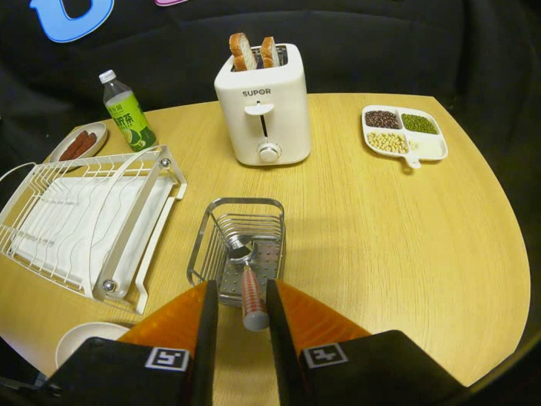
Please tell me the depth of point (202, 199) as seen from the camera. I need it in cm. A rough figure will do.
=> Depth: 36 centimetres.
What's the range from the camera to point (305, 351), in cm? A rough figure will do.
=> I'd estimate 7 centimetres.
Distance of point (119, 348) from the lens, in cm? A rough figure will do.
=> Maybe 6 centimetres.
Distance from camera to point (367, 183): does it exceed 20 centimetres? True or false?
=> true
